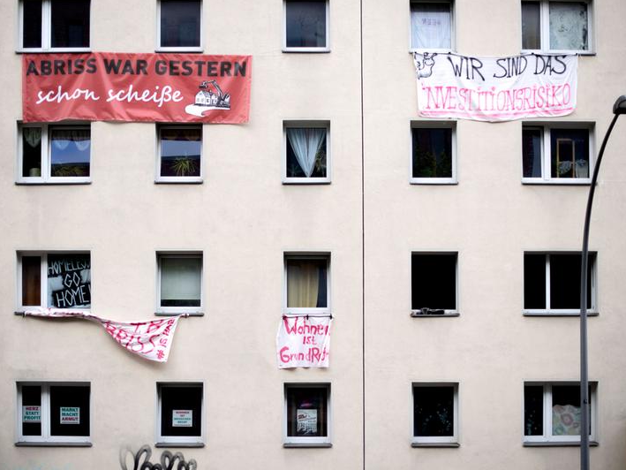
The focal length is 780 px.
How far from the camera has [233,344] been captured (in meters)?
16.1

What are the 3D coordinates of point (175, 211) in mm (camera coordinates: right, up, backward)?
(-2854, 485, -16305)

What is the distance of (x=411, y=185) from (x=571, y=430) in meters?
6.11

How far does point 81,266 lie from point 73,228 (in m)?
0.84

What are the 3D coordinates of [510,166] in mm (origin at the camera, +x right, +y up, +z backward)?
(4131, 1429, -16342)

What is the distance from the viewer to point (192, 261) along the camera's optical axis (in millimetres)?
16611

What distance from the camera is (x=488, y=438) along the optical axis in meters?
15.9

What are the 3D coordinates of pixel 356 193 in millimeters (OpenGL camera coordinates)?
(896, 850, -16242)

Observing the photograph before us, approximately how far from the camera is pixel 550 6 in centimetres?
1701

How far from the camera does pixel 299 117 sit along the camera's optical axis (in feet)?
53.8

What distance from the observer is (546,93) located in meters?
16.5

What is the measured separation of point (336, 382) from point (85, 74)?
27.2 feet

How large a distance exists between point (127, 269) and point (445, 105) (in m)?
7.44

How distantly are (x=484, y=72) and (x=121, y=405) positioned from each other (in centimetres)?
1023

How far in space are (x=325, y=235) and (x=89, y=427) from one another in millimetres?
6267

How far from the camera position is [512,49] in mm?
16534

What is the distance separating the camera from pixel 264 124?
53.8 ft

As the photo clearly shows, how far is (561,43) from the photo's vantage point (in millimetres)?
16926
